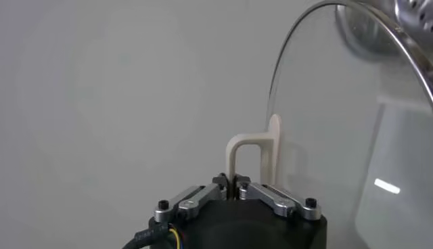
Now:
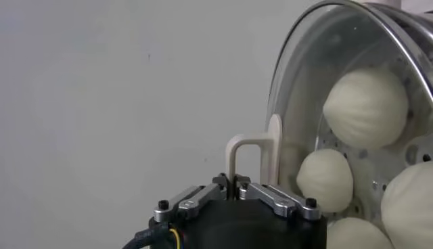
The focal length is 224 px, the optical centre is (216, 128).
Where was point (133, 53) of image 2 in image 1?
out of view
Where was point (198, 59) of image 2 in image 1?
out of view
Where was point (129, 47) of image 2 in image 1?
out of view
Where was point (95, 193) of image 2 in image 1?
[126, 39]
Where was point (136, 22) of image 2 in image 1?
out of view
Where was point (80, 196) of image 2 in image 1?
[110, 42]
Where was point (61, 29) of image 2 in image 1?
out of view
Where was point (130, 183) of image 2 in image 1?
[163, 27]
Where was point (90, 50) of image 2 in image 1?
out of view
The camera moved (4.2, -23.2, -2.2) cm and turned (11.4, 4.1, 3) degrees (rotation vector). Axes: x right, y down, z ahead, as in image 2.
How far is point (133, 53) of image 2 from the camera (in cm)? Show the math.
Same point in image 1: out of view, so can't triangulate
Estimated depth ≈ 47.8 cm
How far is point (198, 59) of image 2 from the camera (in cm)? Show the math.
Same point in image 1: out of view, so can't triangulate
Estimated depth ≈ 48.5 cm
